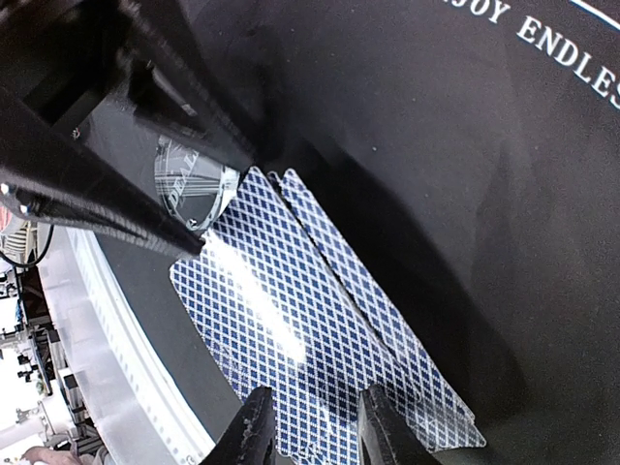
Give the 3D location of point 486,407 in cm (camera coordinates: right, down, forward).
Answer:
(5.3, 5.3, 8.0)

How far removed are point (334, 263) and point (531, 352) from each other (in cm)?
6.4

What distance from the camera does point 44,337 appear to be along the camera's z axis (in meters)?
2.165

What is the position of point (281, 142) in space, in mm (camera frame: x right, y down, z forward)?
(-11, -32, 116)

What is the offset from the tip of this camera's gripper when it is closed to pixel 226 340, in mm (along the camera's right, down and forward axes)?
(-32, -13, 19)

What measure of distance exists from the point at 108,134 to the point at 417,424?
0.904 feet

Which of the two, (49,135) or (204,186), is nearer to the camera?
(49,135)

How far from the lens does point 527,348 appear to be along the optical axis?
7.3cm

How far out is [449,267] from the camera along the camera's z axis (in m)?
0.086

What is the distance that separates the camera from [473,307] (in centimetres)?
8.2

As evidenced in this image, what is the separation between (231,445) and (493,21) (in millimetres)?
125

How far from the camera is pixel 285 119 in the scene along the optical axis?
4.49 inches

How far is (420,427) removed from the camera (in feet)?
0.278

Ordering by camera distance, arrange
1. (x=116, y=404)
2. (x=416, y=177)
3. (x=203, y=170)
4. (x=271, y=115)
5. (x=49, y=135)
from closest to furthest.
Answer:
(x=49, y=135)
(x=416, y=177)
(x=271, y=115)
(x=203, y=170)
(x=116, y=404)

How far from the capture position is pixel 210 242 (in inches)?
4.65

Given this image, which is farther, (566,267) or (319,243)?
(319,243)

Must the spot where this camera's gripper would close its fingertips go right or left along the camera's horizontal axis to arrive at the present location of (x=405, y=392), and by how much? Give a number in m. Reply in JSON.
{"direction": "right", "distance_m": 0.026}

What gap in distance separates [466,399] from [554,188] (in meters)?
0.066

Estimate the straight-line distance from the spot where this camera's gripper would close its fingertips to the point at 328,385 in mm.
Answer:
6

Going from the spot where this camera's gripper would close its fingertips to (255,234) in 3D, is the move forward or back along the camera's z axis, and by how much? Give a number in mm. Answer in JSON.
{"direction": "forward", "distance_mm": 17}

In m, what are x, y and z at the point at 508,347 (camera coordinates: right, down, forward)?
(0.054, 0.032, 0.077)

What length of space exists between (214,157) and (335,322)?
7.4 cm

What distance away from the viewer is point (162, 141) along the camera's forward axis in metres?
0.159

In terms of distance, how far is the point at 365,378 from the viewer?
9.2 centimetres

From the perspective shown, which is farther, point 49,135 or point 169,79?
point 169,79

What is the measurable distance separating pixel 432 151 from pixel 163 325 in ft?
0.592

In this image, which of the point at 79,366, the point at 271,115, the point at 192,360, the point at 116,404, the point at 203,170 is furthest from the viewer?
the point at 79,366
